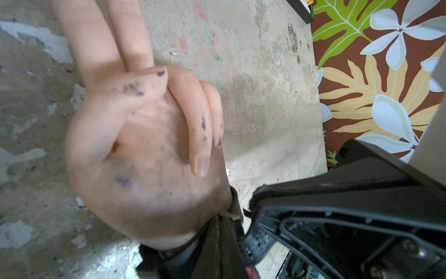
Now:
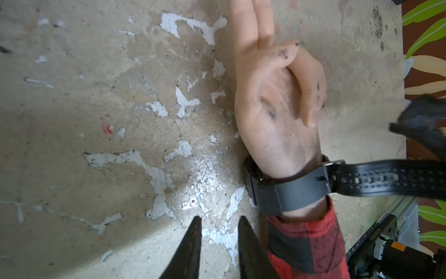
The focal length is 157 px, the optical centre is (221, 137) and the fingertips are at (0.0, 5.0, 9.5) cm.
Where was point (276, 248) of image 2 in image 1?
out of view
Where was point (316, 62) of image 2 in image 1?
[204, 91]
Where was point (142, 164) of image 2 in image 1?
out of view
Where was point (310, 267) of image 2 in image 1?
out of view
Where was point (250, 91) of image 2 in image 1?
[75, 152]
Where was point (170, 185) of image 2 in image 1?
out of view
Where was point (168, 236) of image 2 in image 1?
out of view
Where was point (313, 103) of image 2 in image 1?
[199, 147]
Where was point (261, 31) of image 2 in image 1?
[126, 49]
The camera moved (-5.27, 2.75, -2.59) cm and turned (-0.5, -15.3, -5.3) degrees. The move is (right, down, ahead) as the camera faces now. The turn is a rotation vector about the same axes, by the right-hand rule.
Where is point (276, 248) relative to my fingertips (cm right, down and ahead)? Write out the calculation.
Match in image 1: out of view, so can't triangulate
Depth ≈ 13.8 cm
Right of the camera ≈ 4.9 cm
Down from the camera ≈ 9.2 cm
Offset = (right, down, depth) - fingertips = (4.9, 9.2, 13.8) - (0.0, 5.0, 9.5) = (4.9, 4.2, 4.3) cm
Is that point where the fingertips would close? no
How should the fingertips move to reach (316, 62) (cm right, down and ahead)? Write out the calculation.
Match in image 1: (204, 91)
Lens distortion: small
Without the rotation = (204, 91) rotated by (0.5, 15.3, 5.3) degrees = (251, 90)
Disparity in x = 251 - 316 = -65 px
Pixels from centre = 251 - 221 = 30 px
Depth = (focal length * move right - pixels from centre * move ahead) / disparity = (157 * (-5.27) - 30 * (-2.59)) / (-65) = (-827.39 - (-77.7)) / (-65) = -749.69 / (-65) = 11.5 cm
Right of the camera ≈ 7.1 cm
Down from the camera ≈ -5.2 cm
Offset = (right, down, depth) - fingertips = (7.1, -5.2, 11.5) - (0.0, 5.0, 9.5) = (7.1, -10.2, 2.0) cm
Is that point where the fingertips would close? no
